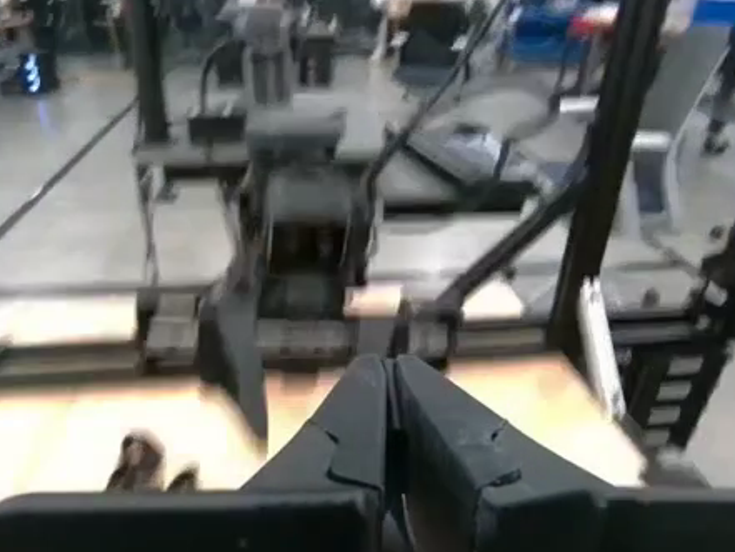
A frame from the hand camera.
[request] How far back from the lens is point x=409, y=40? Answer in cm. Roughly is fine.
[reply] Roughly 414 cm from the viewpoint.
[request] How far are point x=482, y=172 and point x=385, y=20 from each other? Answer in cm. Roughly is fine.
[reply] About 362 cm.
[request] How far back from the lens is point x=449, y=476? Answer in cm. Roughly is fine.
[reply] I'd estimate 7 cm.
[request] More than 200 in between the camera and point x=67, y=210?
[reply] nope
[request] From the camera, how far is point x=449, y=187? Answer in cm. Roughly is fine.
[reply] Close to 102 cm.
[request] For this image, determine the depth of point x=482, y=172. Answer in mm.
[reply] It's 991 mm away.
